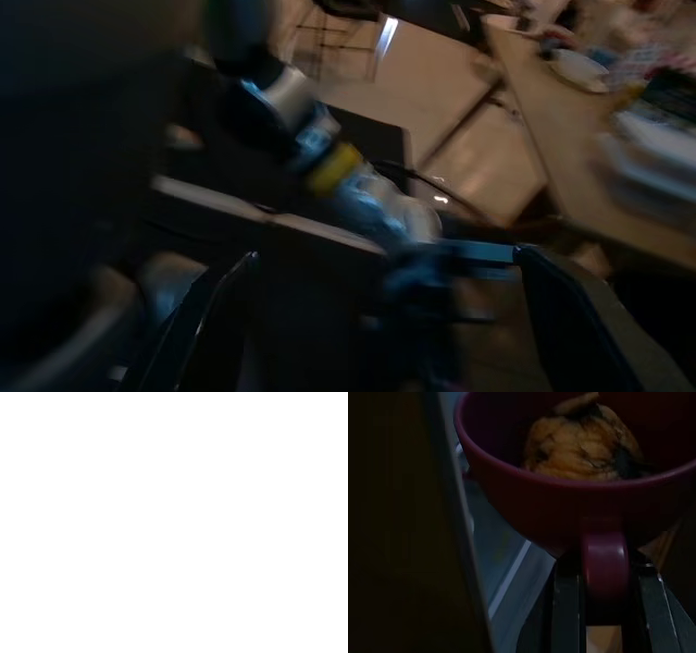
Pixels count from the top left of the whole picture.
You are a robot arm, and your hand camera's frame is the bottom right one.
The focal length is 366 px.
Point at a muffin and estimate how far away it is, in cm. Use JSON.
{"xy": [583, 444], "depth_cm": 15.5}
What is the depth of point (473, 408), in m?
0.132
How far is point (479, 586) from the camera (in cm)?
49.1
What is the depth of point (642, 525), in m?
0.102
